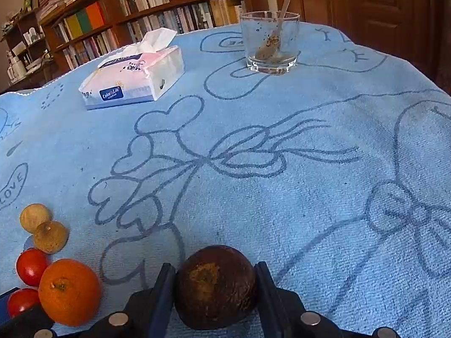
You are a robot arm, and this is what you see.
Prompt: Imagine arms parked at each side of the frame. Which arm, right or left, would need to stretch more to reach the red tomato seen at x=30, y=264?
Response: Right

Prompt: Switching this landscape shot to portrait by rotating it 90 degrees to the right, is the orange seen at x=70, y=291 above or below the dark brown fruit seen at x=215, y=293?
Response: Above

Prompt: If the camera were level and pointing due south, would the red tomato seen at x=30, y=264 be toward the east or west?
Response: East

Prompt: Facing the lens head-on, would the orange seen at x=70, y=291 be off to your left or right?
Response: Right

